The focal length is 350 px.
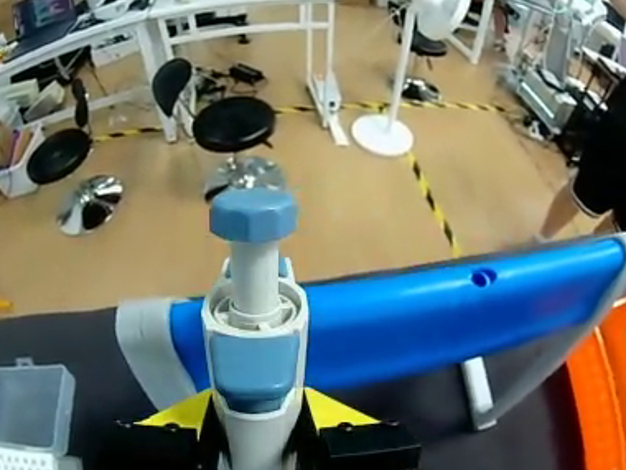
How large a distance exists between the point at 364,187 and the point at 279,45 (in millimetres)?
1589

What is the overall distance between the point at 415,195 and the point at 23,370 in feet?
5.169

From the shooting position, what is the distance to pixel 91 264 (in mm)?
1285

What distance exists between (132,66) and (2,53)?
4.240ft

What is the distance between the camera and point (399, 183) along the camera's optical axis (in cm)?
161.5

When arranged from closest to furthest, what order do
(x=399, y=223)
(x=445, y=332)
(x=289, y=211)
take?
1. (x=289, y=211)
2. (x=445, y=332)
3. (x=399, y=223)

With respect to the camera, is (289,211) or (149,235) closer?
(289,211)

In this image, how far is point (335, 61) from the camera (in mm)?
2295

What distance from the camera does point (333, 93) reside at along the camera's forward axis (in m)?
1.835

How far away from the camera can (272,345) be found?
71 millimetres

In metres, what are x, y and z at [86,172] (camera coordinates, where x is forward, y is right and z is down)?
(1.592, -1.209, -0.367)

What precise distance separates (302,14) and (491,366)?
56.07 inches

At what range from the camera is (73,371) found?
0.331 m

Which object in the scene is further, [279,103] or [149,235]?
[279,103]

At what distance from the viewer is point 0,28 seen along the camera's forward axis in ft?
4.577

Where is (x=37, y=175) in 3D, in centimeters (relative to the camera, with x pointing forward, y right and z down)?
(107.5, -109.2, -26.8)

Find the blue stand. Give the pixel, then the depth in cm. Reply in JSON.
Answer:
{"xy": [437, 320], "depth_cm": 14.3}

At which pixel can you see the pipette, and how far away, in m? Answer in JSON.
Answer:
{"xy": [252, 337], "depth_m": 0.069}

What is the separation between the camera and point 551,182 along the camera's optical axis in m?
1.757
